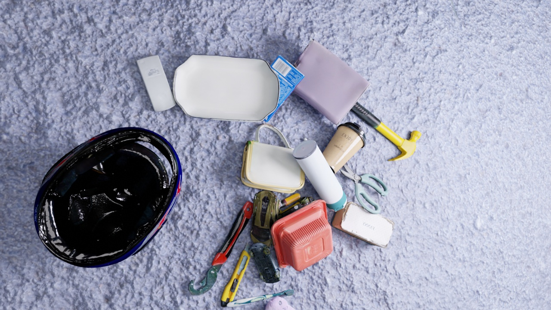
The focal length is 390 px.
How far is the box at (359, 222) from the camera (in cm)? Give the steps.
Edge pixels: (335, 211), (390, 237)
Real span across the line of sight ≈ 17.3 cm
Span in pixels = √((390 − 335)² + (237 − 211)²) = 61 px
Distance = focal length × real span / span in pixels = 390 × 17.3 / 61 = 110.6 cm
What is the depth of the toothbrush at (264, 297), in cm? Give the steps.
Edge pixels: (226, 305), (293, 291)
Real span across the line of sight ≈ 18.0 cm
Span in pixels = √((293 − 226)² + (305 − 291)²) = 68 px
Distance = focal length × real span / span in pixels = 390 × 18.0 / 68 = 103.2 cm
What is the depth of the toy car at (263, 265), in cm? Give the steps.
Edge pixels: (256, 242), (273, 283)
Real span across the line of sight ≈ 11.5 cm
Span in pixels = √((273 − 256)² + (283 − 242)²) = 44 px
Distance = focal length × real span / span in pixels = 390 × 11.5 / 44 = 101.9 cm
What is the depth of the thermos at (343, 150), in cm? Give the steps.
Edge pixels: (326, 160), (360, 127)
Real span across the line of sight ≈ 13.3 cm
Span in pixels = √((360 − 326)² + (160 − 127)²) = 47 px
Distance = focal length × real span / span in pixels = 390 × 13.3 / 47 = 110.4 cm
